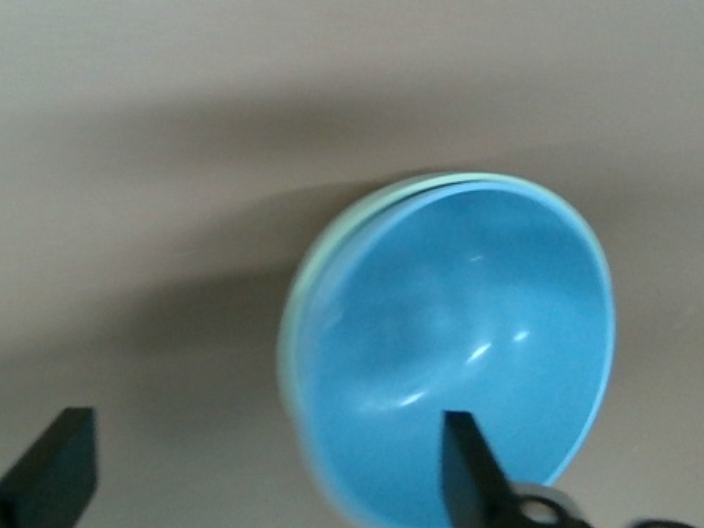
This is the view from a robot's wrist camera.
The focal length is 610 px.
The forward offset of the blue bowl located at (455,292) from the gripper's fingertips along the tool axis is 113 mm.
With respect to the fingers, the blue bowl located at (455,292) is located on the right.
